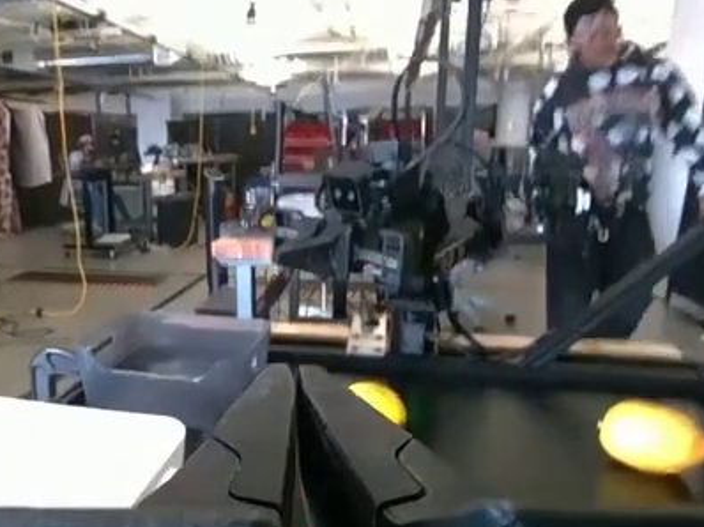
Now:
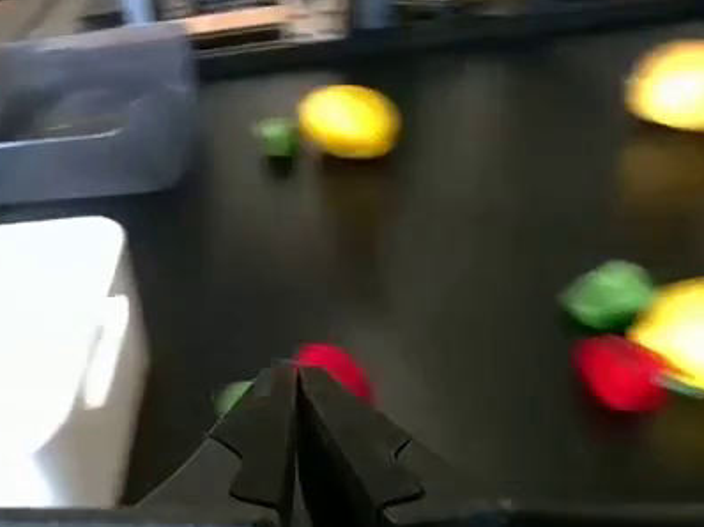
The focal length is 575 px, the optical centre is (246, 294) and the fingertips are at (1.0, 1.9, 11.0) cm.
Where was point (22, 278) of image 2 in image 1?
[110, 448]
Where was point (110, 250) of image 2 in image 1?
[175, 437]
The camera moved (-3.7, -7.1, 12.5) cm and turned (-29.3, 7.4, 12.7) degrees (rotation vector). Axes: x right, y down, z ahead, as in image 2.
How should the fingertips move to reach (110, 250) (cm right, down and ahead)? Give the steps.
In image 1: (175, 437)
Lens distortion: small
Corrected for the turn = (175, 437) rotated by (29.3, -7.4, -12.7) degrees = (98, 160)
Parallax in y = 160 - 250 = -90 px
Pixels from centre = 160 - 294 = -134 px
Depth = (focal length · move down - pixels from centre · move ahead) / parallax = (575 · (-7.1) - (-134) · 12.5) / (-90) = (-4082.5 - (-1675)) / (-90) = -2407.5 / (-90) = 26.8 cm
Right of the camera = (x - centre x) · depth / focal length = (110 - 246) · 26.8 / 575 = -6.3 cm
Down from the camera = (y - centre y) · depth / focal length = (250 - 294) · 26.8 / 575 = -2.1 cm
Offset = (right, down, depth) - fingertips = (-6.3, -2.1, 26.8) - (1.0, 1.9, 11.0) = (-7.3, -4.0, 15.8) cm
Between the fingers? no
